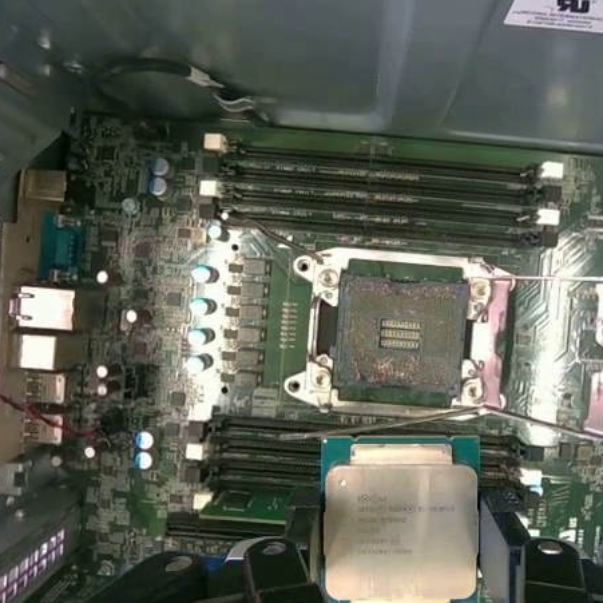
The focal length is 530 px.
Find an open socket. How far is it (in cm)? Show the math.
Location: (400, 338)
Edge pixels: (309, 327), (497, 342)
Size in the image = √((497 - 309)² + (342 - 327)²) = 189 px
Physical size ≈ 8.7 cm
Distance = focal length · physical size / size in the image = 530 · 8.7 / 189 = 24.4 cm
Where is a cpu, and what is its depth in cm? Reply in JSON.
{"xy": [400, 526], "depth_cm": 14.3}
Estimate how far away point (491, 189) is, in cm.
24.6
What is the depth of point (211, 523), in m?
0.245
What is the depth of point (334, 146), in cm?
24.6
